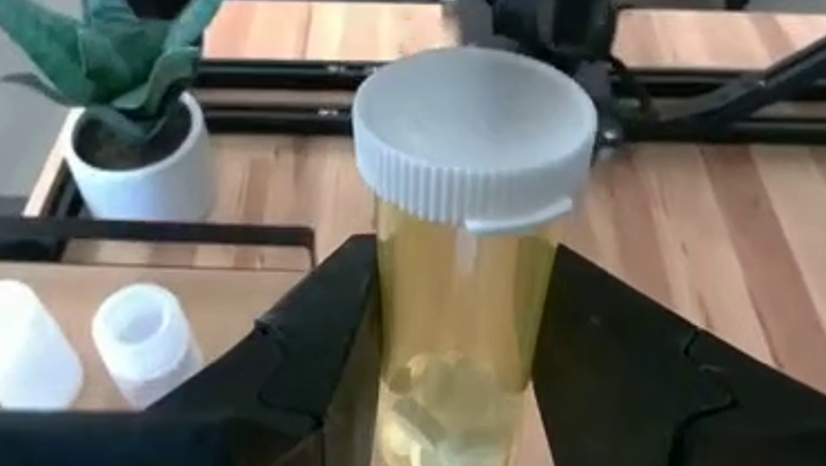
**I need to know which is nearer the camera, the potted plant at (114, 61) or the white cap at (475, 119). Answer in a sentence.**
Of the white cap at (475, 119) and the potted plant at (114, 61), the one nearer the lens is the white cap.

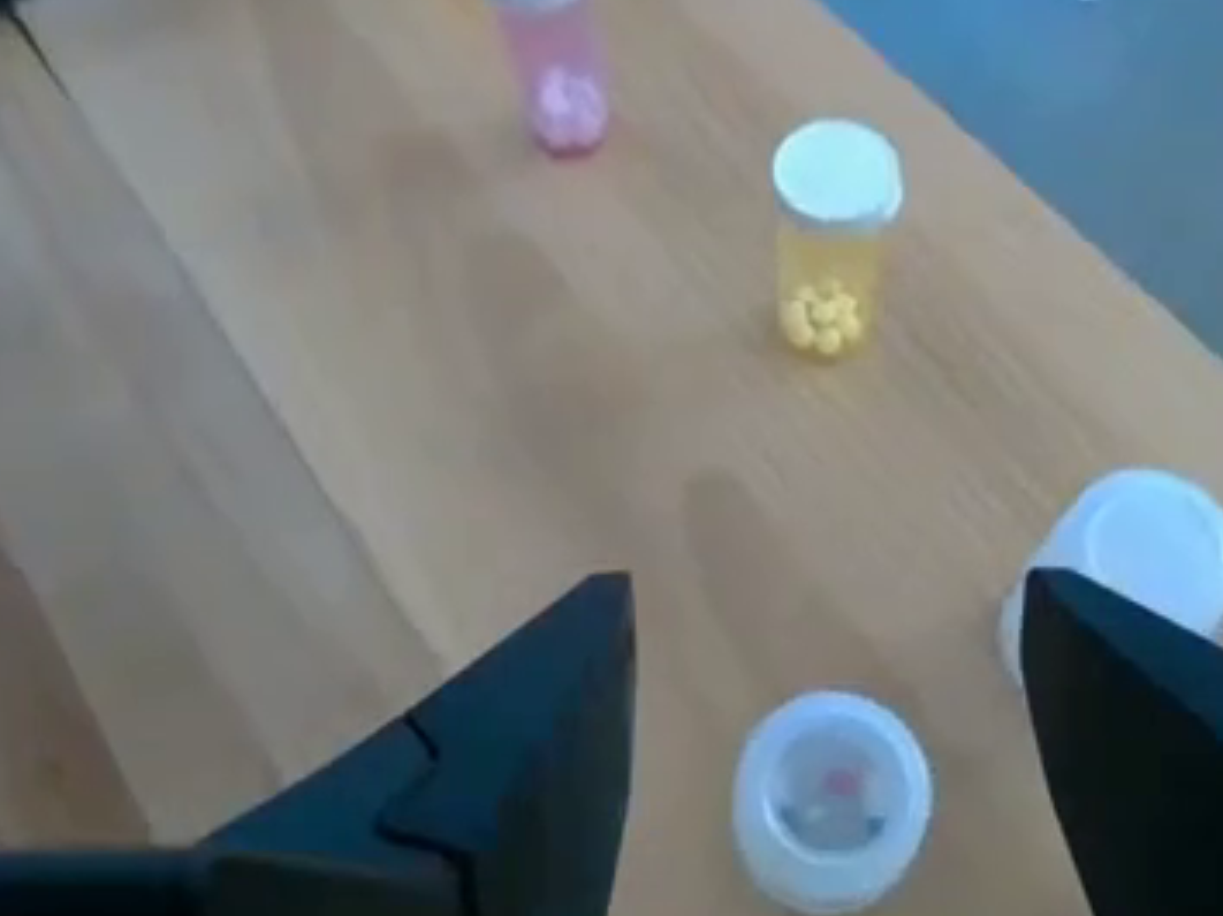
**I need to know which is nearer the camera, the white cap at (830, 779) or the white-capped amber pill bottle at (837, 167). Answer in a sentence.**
Of the white-capped amber pill bottle at (837, 167) and the white cap at (830, 779), the one nearer the lens is the white cap.

